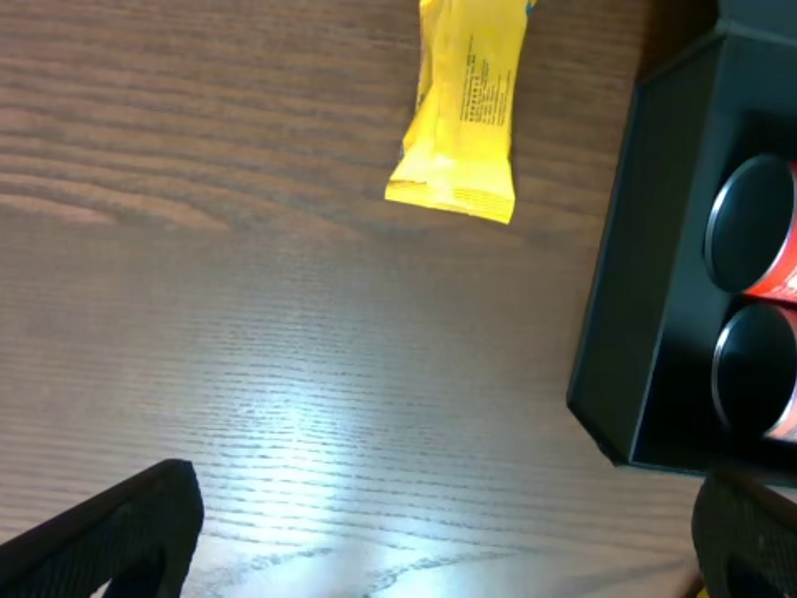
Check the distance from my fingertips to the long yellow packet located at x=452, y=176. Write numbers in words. Nineteen centimetres
